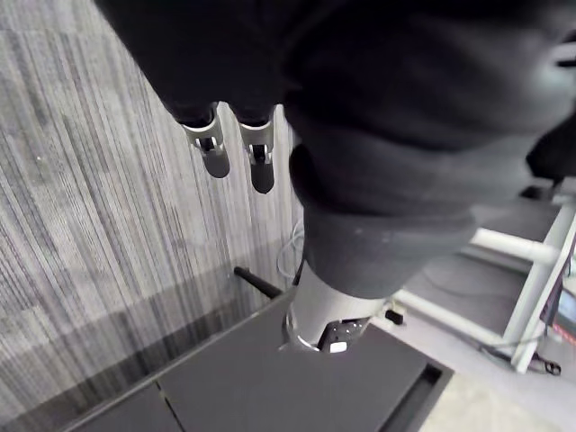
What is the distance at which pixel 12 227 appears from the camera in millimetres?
472

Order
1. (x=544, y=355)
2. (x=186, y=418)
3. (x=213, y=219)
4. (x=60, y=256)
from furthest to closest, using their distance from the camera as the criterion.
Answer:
1. (x=544, y=355)
2. (x=213, y=219)
3. (x=60, y=256)
4. (x=186, y=418)

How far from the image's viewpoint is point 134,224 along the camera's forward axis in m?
0.61

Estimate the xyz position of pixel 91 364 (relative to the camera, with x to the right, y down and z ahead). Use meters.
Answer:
(-0.467, 0.315, 0.623)

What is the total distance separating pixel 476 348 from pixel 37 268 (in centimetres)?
134.3

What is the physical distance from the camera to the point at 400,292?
47.61 inches

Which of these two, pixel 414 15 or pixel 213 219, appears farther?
pixel 213 219

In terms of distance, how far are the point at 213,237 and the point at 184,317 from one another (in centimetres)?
23.8

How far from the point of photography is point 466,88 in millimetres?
41

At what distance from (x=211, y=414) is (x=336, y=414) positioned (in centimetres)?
18.8

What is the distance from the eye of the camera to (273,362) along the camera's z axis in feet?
1.62

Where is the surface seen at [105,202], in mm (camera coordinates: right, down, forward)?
(-388, -51, 558)

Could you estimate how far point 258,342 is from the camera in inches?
21.06

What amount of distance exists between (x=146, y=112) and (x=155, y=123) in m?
0.03

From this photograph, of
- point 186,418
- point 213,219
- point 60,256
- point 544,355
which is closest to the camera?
point 186,418

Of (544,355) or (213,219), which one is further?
(544,355)

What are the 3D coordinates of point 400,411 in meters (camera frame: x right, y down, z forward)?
(0.156, 0.276, 0.408)

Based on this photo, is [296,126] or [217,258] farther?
[217,258]

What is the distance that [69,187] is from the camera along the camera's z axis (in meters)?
0.51

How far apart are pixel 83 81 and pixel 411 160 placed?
0.64 m

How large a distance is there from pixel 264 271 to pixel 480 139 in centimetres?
90.8

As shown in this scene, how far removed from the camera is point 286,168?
87.4 centimetres

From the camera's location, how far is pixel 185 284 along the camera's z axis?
29.12 inches
